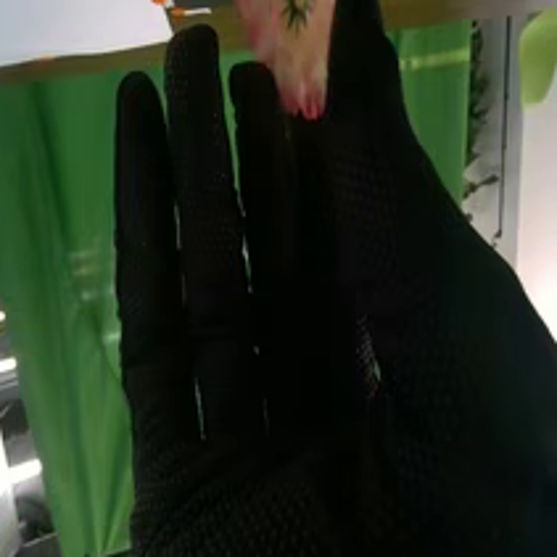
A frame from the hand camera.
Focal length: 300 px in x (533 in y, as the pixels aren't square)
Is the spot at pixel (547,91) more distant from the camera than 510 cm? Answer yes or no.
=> No.
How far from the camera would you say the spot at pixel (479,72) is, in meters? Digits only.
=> 2.616
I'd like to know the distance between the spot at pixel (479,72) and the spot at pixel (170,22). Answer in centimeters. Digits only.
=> 311.2
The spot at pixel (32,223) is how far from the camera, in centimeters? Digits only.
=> 115.0
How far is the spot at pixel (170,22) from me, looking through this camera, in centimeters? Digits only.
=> 29.7
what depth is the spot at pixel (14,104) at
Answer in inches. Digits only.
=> 42.2
